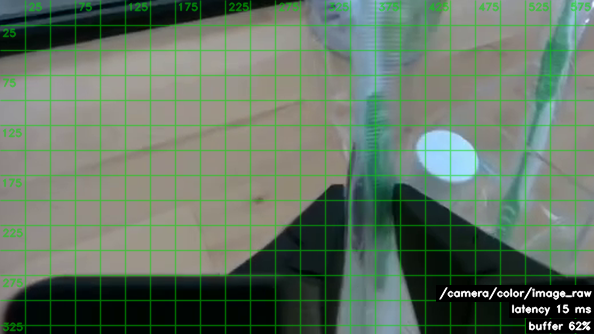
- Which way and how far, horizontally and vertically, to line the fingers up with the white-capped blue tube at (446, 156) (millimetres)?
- right 29 mm / up 4 mm
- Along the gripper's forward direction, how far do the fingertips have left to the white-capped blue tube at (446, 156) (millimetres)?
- approximately 21 mm
